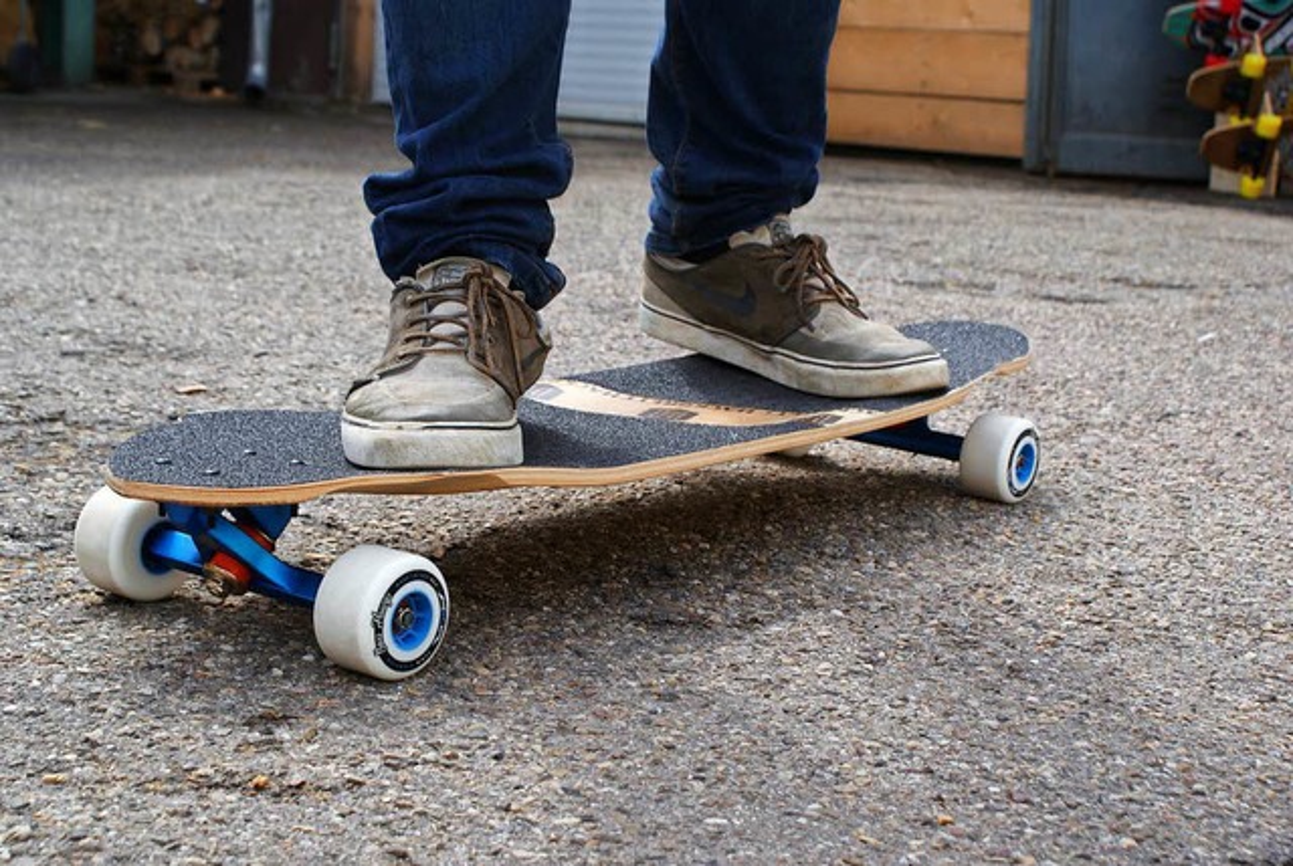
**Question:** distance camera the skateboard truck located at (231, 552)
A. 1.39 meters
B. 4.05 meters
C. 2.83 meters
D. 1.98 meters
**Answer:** D

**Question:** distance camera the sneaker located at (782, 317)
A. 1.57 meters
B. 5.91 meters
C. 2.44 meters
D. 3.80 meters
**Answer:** C

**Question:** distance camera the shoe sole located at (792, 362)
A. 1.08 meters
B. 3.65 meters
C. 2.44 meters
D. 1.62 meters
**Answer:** C

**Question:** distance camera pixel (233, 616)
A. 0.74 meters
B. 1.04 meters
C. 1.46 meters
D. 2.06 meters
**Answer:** D

